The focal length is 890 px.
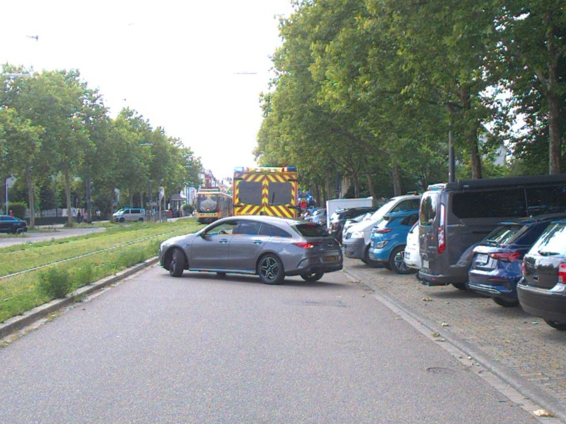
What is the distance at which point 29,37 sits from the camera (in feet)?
69.0

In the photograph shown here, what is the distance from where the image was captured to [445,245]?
16.1 metres

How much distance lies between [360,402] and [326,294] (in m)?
9.84

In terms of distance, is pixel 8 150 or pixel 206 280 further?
pixel 8 150

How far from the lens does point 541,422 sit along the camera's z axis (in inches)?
265

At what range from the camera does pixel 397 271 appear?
2270 cm

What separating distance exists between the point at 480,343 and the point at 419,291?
22.6ft

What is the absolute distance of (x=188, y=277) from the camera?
67.3 feet

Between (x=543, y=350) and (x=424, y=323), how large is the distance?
3.19 meters

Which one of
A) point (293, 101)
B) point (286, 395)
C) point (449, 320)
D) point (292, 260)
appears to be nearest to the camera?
point (286, 395)

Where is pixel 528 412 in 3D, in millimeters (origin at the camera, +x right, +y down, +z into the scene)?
(1978, 1539, 7141)

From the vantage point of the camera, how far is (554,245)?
11401mm

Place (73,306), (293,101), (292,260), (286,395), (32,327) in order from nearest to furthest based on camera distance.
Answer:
1. (286,395)
2. (32,327)
3. (73,306)
4. (292,260)
5. (293,101)

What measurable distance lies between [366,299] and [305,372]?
772 cm

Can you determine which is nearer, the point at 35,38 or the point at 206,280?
the point at 206,280

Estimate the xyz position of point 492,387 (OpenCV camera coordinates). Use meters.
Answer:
(1.91, 1.53, 8.10)

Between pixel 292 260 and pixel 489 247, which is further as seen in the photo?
pixel 292 260

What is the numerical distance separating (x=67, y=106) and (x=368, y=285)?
58245 millimetres

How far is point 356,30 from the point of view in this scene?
20.2 m

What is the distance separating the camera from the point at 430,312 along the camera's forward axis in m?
14.0

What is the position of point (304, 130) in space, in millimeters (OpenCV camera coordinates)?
(1428, -5072, 58403)

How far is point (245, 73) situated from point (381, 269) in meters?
25.7

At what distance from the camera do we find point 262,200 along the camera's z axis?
96.5ft
